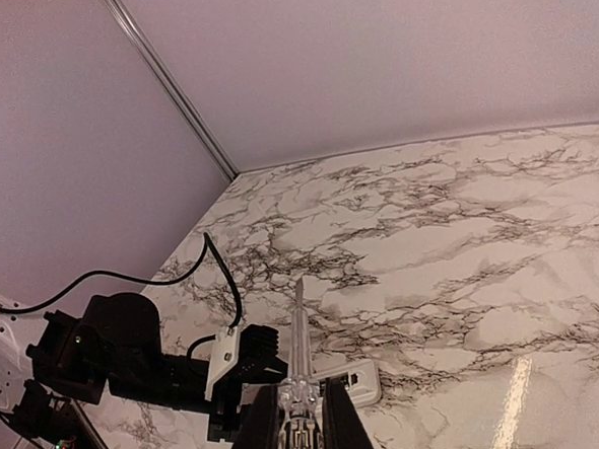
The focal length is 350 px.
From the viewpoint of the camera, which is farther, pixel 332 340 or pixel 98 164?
pixel 98 164

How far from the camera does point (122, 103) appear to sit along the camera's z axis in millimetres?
770

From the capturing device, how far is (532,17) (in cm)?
38.1

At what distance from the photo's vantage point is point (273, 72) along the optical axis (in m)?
0.703

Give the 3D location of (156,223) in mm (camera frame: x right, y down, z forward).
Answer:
(-365, -2, 847)

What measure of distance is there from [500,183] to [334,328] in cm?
30.2

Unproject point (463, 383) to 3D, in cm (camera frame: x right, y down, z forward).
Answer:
(15.2, 14.7, 27.6)

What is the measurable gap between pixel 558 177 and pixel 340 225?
0.340 m

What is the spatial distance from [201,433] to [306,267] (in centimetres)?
27.9

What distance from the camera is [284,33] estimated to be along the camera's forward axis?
62.0 centimetres

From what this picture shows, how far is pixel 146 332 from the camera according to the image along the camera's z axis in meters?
0.253

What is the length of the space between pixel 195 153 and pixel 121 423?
2.360 ft

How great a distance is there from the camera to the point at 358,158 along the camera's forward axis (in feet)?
2.267

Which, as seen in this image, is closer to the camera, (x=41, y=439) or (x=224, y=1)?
(x=41, y=439)

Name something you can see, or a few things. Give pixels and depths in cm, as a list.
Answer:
- remote [358, 382]: 32.7 cm
- thin grey rod [300, 335]: 12.2 cm

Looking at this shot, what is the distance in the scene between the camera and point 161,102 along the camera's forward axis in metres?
0.860

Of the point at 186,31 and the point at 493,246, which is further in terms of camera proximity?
the point at 186,31

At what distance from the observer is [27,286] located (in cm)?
59.1
